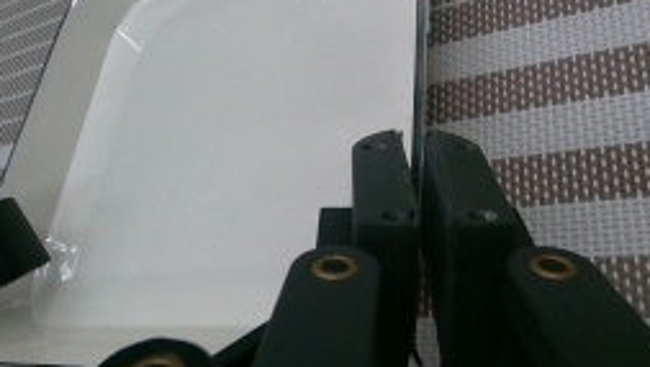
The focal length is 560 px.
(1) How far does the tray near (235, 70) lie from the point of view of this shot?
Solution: It's 18 centimeters away.
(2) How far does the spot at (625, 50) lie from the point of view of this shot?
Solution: It's 11 centimeters away.
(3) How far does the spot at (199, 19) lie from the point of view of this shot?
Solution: It's 20 centimeters away.
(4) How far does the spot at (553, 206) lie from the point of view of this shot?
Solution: It's 11 centimeters away.
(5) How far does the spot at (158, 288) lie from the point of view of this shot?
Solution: It's 17 centimeters away.
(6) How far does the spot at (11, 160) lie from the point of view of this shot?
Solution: It's 20 centimeters away.
